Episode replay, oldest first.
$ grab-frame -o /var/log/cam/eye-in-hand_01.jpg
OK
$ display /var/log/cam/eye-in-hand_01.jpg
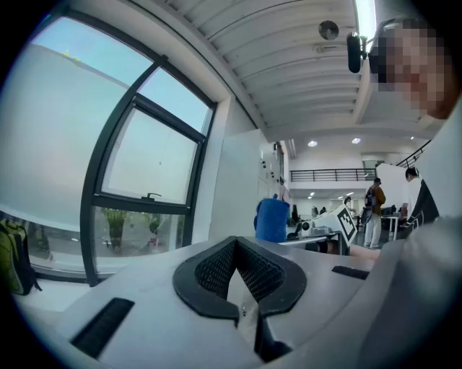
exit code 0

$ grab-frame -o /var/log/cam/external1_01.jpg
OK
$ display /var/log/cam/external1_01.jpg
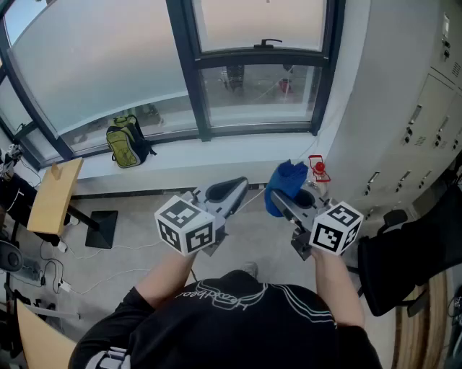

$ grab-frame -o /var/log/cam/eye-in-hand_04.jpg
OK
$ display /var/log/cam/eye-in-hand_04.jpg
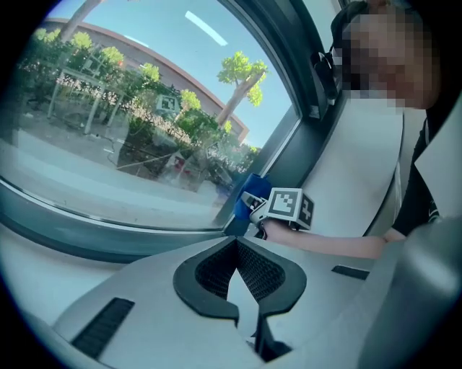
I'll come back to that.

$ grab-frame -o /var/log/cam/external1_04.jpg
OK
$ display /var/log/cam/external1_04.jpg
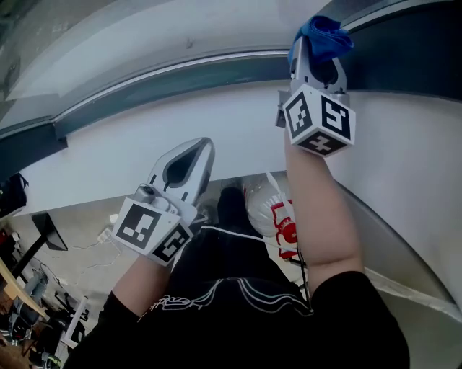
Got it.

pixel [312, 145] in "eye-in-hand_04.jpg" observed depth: 12.7 inches
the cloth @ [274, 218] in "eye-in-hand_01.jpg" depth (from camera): 5.6 inches
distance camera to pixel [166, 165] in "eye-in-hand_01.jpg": 38.7 inches
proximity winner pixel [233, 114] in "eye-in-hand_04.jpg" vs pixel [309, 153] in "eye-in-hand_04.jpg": pixel [233, 114] in "eye-in-hand_04.jpg"
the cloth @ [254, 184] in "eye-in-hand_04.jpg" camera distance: 12.7 inches
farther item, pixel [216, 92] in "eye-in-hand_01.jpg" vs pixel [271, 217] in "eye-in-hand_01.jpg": pixel [216, 92] in "eye-in-hand_01.jpg"
